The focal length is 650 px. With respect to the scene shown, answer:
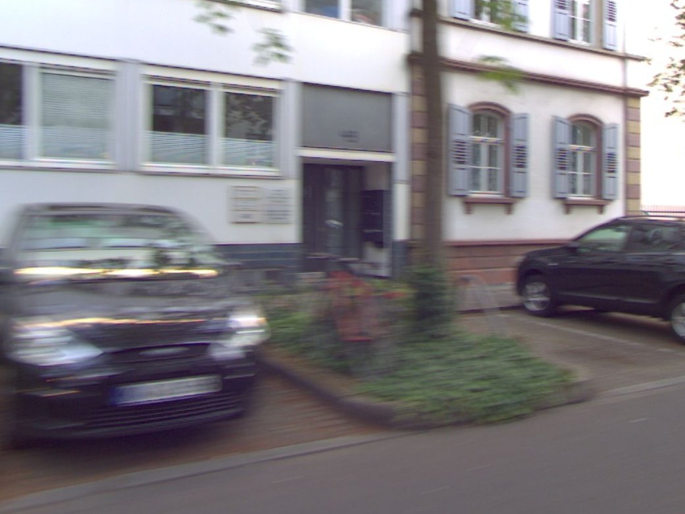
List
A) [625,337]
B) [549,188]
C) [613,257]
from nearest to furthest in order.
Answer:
[625,337], [613,257], [549,188]

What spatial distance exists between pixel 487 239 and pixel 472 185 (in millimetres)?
1163

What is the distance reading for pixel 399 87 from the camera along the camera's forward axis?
41.6 feet

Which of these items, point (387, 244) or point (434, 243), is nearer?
point (434, 243)

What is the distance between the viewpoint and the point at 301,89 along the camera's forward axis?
11.7 m

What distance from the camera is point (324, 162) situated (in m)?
13.1

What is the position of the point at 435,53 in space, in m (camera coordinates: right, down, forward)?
(0.88, -1.83, 5.97)

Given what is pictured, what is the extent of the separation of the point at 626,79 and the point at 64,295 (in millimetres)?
15221

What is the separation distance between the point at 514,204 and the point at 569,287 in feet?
15.9

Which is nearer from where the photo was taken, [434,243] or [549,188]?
[434,243]

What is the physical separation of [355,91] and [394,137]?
1.18 meters

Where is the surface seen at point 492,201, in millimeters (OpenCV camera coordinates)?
(3280, -1176, 14020)

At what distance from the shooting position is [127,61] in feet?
33.1

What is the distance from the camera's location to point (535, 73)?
46.6 ft

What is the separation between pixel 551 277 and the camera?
10.1 metres

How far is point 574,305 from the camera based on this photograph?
1104cm

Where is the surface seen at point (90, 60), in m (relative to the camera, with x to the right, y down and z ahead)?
(-3.87, -2.91, 9.83)

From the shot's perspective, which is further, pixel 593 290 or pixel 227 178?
pixel 227 178

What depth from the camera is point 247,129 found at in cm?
1277

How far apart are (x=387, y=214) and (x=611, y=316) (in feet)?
15.0

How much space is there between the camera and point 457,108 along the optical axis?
523 inches

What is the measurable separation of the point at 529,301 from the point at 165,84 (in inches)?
318

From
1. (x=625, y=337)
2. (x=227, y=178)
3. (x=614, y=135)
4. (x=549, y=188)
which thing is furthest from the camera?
(x=614, y=135)
